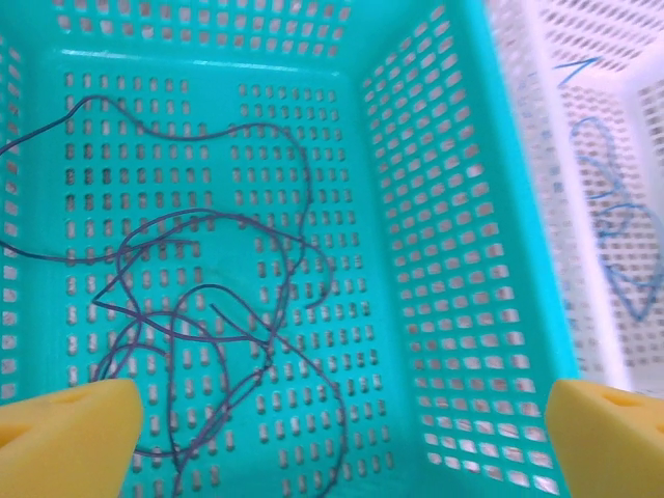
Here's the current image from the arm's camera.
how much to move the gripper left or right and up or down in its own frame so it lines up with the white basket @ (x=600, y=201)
Move the gripper 224 mm to the right and 42 mm down.

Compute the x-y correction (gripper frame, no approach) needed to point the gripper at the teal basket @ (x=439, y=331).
The alignment correction needed for the teal basket @ (x=439, y=331) in the tool frame is 55 mm to the right and 68 mm down.

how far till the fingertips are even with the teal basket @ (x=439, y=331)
About 118 mm along the axis.

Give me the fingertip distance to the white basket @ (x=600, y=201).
351 mm from the fingertips.

